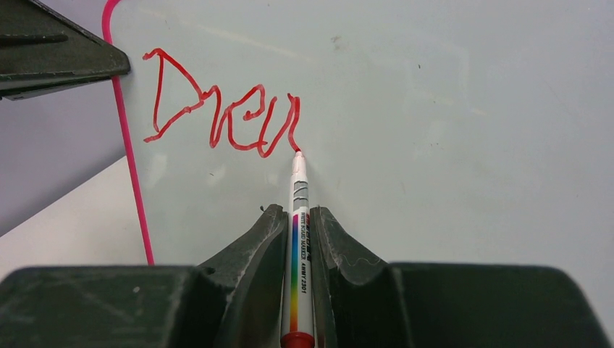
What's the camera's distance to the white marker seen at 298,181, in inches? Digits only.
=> 6.8
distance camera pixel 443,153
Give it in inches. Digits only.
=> 7.4
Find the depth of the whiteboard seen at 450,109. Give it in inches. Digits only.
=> 7.2
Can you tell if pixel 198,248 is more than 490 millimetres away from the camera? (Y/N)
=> N.
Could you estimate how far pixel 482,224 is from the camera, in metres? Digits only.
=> 0.194
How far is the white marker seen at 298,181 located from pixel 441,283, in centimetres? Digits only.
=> 14.2
